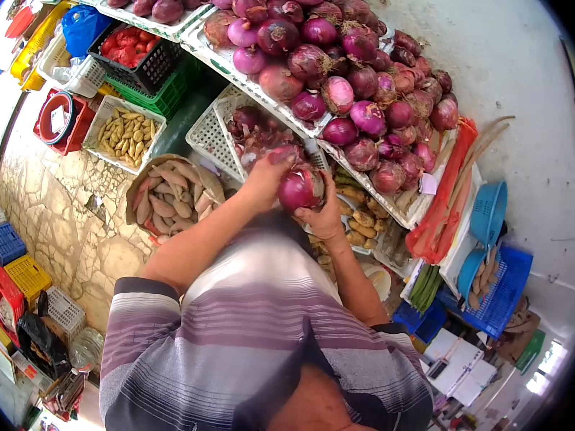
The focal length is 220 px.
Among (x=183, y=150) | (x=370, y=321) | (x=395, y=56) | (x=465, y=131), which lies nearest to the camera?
(x=370, y=321)

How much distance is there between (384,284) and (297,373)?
1.433 metres

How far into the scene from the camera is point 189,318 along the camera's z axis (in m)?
0.219

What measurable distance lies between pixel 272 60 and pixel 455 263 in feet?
3.940

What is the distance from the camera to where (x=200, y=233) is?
35.9cm

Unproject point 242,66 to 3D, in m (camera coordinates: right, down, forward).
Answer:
(-0.098, -0.345, 0.420)

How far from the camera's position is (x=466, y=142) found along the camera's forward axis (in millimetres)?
678

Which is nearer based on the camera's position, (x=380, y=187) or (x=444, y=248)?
(x=380, y=187)

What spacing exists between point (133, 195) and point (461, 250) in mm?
1633

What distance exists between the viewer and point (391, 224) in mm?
1281

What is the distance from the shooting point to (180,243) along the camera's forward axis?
340 millimetres

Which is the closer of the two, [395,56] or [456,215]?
[395,56]

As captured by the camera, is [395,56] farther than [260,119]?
No

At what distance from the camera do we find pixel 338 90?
451 millimetres

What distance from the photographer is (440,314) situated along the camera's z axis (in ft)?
5.585

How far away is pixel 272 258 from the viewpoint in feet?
1.146

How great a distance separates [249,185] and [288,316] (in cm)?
25.1

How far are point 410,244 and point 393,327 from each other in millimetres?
545

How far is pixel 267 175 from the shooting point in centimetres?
40.6

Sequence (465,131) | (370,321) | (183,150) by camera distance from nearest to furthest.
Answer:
(370,321)
(465,131)
(183,150)

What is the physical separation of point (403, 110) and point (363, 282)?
428 millimetres

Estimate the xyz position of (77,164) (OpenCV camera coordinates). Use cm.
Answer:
(-137.7, -32.4, 92.2)

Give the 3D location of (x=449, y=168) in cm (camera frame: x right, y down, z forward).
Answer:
(66.0, -17.9, 70.0)
